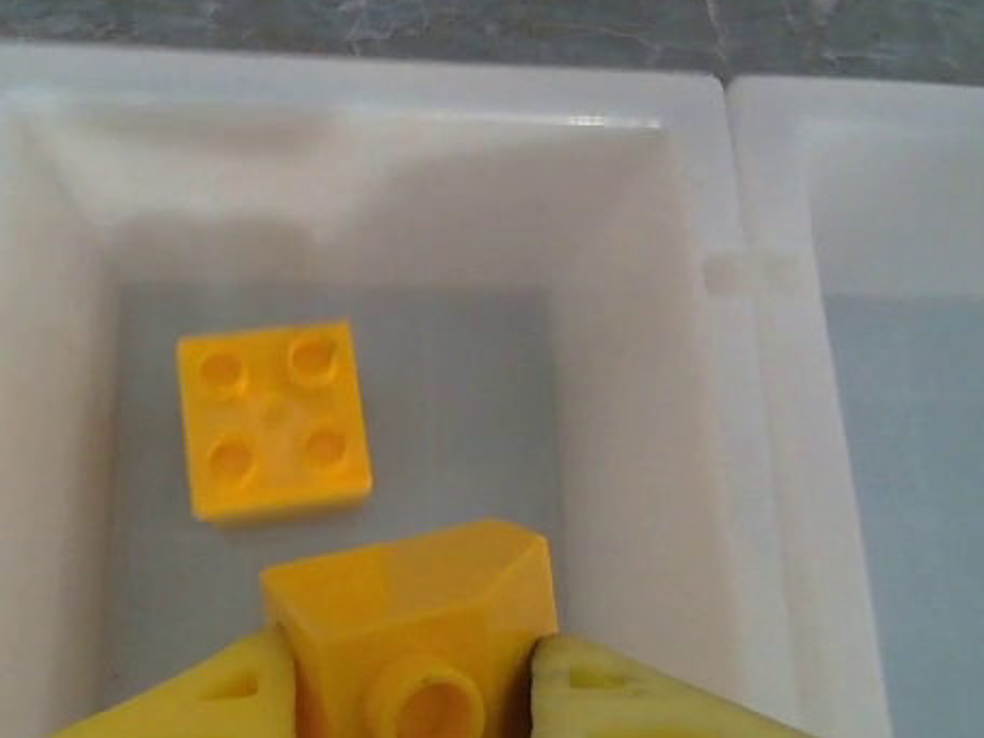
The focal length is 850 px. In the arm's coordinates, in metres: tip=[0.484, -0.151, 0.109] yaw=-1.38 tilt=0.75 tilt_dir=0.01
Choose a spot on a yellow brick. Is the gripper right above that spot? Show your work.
Yellow brick: at (417, 652)
Going straight down, the gripper lands at: (431, 683)
Offset right in the image ≈ -0.003 m
Offset up in the image ≈ 0.004 m
Image right, in the arm's axes = (cos(yaw), sin(yaw)) = (cos(-1.38), sin(-1.38)) = (0.190, -0.982)
Image up, in the arm's axes = (-sin(yaw), cos(yaw)) = (0.982, 0.190)
Move = offset right · image right + offset up · image up = -0.003 · (0.190, -0.982) + 0.004 · (0.982, 0.190) = (0.003, 0.004) m
New position = tip + move = (0.484, -0.151) + (0.003, 0.004) = (0.487, -0.147) m
Distance to move = √(0.003² + 0.004²) = 0.005 m
Lined up (within 0.02 m)? 0.005 < 0.02, so yes
